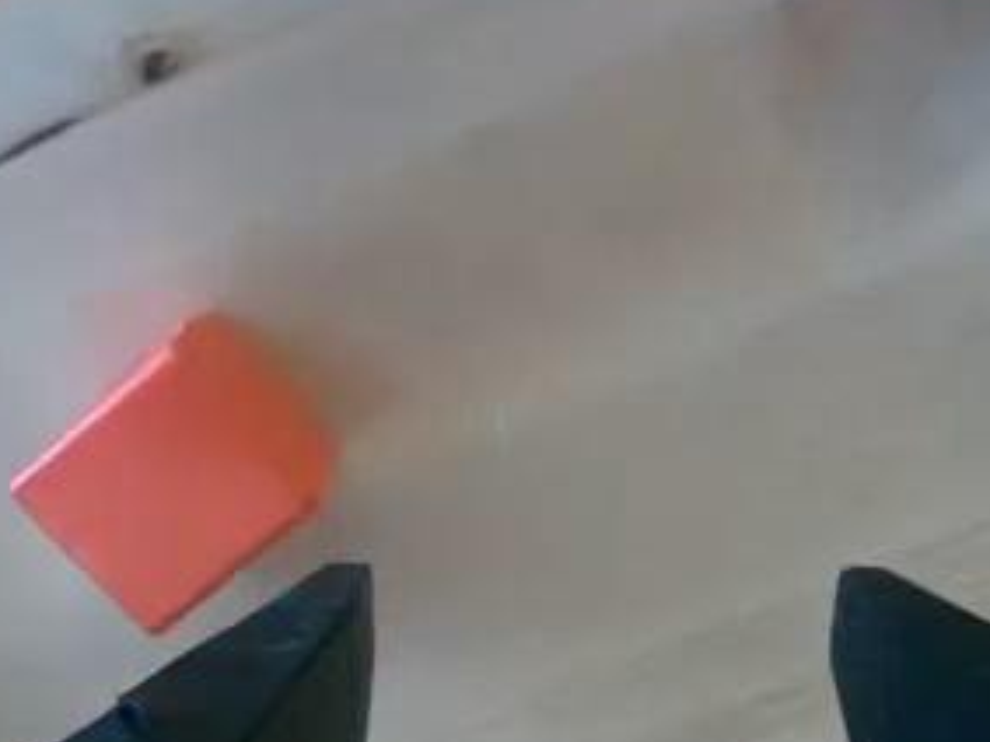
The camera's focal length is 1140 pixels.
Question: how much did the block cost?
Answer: Can't tell from the photo.

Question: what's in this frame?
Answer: A reddish-orange block sits on a pale, wood-like surface at the left, with two dark gripper fingers showing along the bottom edge.

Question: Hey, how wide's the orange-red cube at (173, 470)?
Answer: approx. 2.8 centimetres

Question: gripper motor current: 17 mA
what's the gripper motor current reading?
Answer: 17 mA

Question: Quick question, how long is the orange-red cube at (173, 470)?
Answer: approx. 4.3 centimetres

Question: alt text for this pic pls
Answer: Wrist-camera view of a bright block on a light surface near an open gripper.

